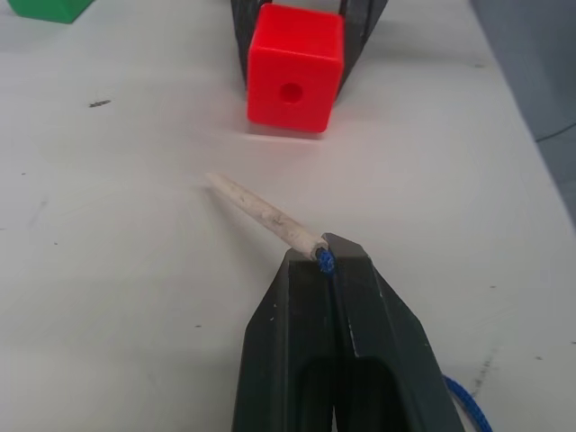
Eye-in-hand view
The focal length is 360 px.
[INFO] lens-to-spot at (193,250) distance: 108 millimetres
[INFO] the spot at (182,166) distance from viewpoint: 125 millimetres
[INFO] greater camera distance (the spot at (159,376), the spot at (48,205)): The spot at (48,205)
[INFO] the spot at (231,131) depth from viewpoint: 135 millimetres
